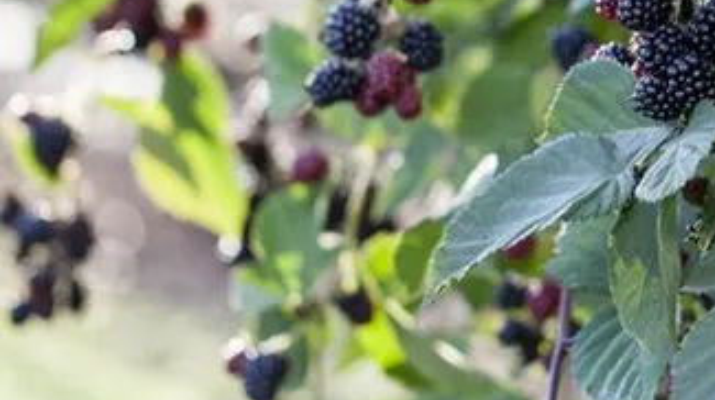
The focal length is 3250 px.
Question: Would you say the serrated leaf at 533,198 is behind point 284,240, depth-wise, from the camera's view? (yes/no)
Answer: no

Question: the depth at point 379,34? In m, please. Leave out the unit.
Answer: 1.400

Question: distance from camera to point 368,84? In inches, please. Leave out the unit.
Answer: 55.5

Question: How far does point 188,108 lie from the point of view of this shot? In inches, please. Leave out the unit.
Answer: 72.4

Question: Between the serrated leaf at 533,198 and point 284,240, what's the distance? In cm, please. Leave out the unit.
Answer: 52.5

